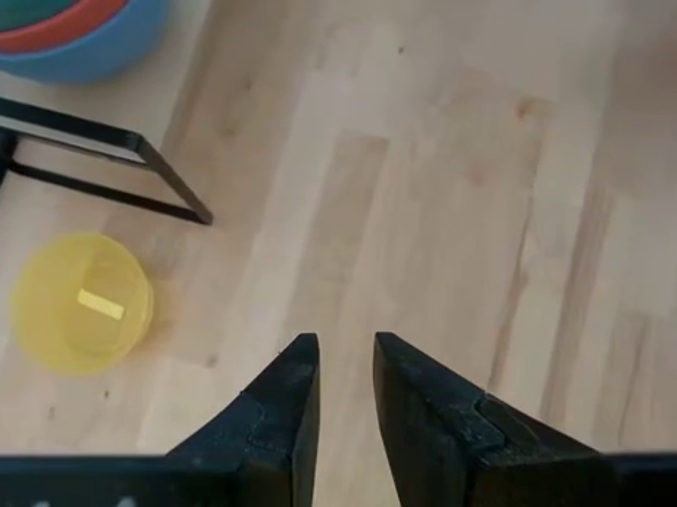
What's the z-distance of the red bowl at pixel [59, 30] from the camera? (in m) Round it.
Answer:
about 0.23 metres
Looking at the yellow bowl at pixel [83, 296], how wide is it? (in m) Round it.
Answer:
about 0.12 metres
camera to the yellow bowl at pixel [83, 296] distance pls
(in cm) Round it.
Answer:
about 44 centimetres
